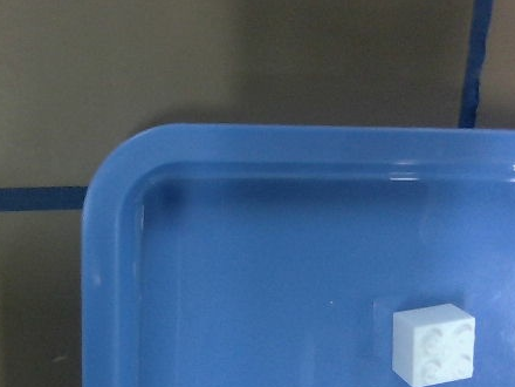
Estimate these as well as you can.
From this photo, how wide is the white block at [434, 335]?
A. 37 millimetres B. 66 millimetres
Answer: A. 37 millimetres
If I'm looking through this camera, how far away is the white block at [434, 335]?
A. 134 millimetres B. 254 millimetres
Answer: B. 254 millimetres
